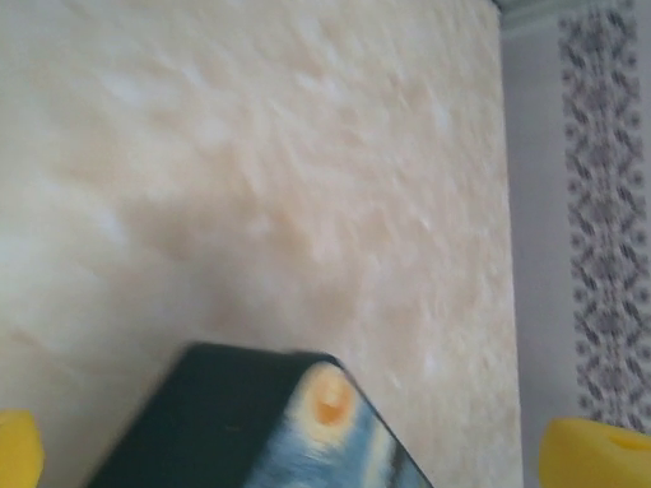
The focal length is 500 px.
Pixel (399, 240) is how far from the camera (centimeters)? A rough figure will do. 36
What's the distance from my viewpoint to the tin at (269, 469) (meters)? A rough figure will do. 0.15
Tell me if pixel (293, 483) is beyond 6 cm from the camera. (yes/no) yes
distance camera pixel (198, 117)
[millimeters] 229
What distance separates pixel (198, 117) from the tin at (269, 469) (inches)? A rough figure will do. 6
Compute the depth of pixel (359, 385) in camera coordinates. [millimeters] 318
